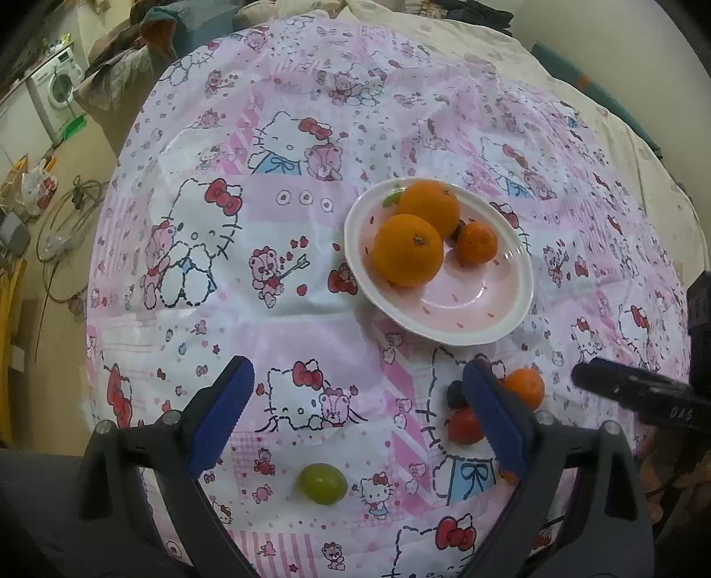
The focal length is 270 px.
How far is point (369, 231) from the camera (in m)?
0.259
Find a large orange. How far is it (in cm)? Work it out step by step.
Position in the image: (408, 251)
Edge pixels: (376, 233), (439, 268)
Apparent size = √((439 − 376)² + (268 − 233)²) = 72 px
Physical size ≈ 5.9 cm
Depth = focal length × physical size / apparent size = 270 × 5.9 / 72 = 22.1 cm
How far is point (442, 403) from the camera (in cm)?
20.5
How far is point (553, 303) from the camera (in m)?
0.268
